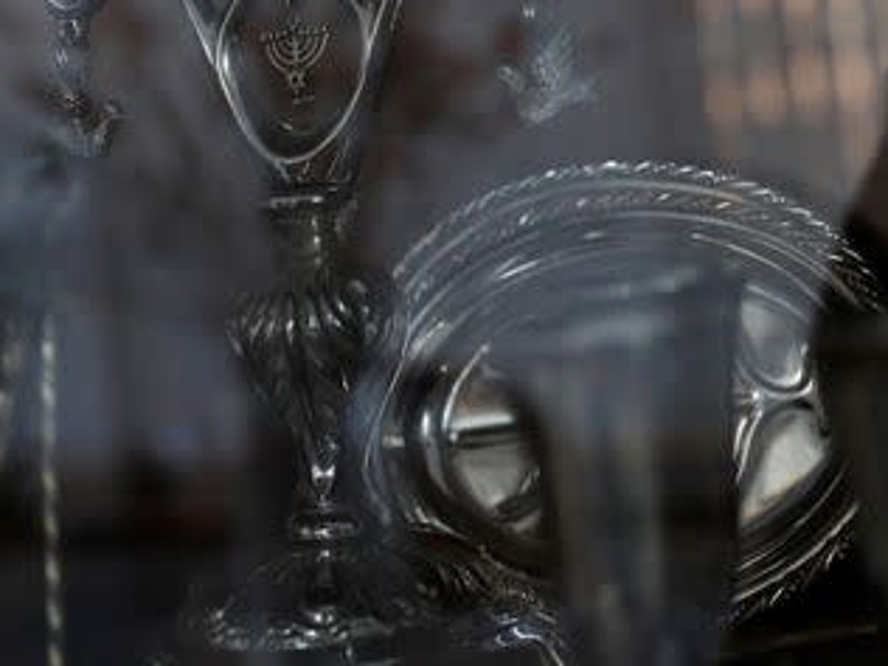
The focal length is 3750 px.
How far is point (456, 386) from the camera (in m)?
0.789
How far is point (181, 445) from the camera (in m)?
0.890
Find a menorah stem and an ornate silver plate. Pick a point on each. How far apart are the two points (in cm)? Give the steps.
Menorah stem: at (313, 406), depth ≈ 76.9 cm
Ornate silver plate: at (557, 271), depth ≈ 79.3 cm
Gap in the image plane ≈ 5.5 cm
Depth gap = 79.3 − 76.9 = 2.4 cm
Distance = √(gap in the image plane² + depth gap²) = √(5.5² + 2.4²) = 6.0 cm
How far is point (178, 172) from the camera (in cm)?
89.8
